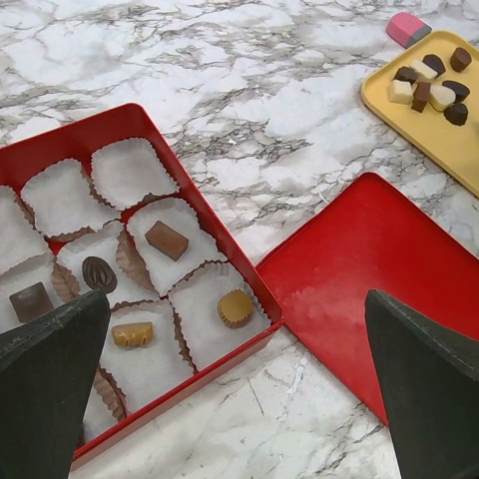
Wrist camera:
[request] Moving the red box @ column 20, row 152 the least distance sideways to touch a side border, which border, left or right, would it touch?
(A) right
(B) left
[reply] (B)
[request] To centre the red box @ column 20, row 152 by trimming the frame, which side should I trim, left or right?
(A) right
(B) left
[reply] (A)
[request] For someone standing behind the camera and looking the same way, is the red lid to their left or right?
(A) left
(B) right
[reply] (B)
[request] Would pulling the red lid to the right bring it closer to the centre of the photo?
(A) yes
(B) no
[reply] (B)
